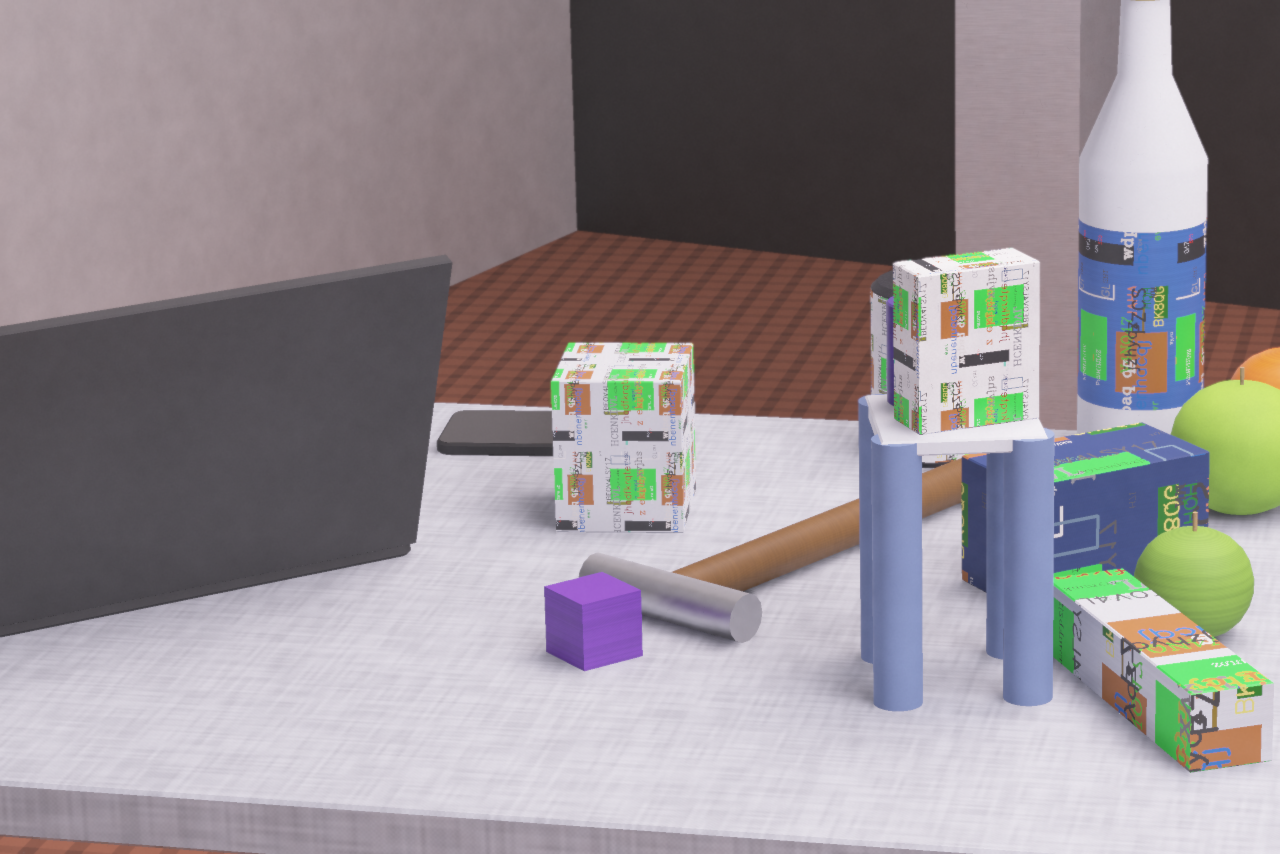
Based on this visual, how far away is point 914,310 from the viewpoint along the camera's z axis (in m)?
1.844

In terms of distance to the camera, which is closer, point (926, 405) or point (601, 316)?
point (926, 405)

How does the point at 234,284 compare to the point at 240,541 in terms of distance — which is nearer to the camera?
the point at 240,541

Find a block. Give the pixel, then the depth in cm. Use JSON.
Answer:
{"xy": [593, 621], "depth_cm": 195.0}

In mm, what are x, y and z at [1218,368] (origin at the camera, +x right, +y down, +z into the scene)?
(833, -84, 5369)

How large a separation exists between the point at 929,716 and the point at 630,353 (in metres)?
0.399

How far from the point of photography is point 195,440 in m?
2.016

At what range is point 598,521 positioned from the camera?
7.115ft

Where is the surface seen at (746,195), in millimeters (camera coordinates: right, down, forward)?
(173, -377, 6074)

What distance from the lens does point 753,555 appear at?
2.057m

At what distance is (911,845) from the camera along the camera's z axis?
1727 mm

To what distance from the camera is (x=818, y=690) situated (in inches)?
75.54

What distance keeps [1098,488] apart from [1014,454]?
178mm

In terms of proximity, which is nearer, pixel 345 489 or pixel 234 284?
pixel 345 489

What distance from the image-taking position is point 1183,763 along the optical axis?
180.5cm

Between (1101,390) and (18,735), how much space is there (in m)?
0.714

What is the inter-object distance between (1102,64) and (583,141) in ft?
8.753

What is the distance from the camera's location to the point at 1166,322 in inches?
87.50
